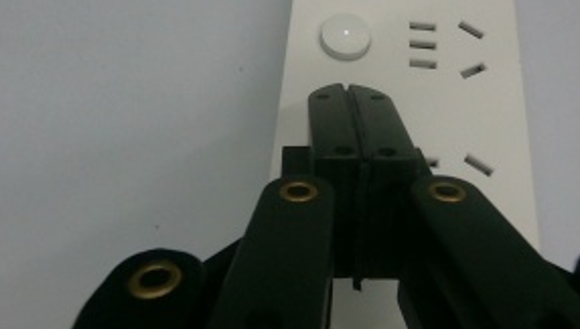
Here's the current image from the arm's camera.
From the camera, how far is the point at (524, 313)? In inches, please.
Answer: 2.0 inches
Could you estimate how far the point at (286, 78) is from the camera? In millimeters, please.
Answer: 124 millimeters
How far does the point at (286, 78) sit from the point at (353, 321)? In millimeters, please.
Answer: 67 millimeters
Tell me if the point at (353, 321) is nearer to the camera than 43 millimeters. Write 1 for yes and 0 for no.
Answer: 0
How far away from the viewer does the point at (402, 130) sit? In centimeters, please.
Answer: 8.6 centimeters
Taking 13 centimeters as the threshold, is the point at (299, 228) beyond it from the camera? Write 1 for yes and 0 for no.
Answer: 0
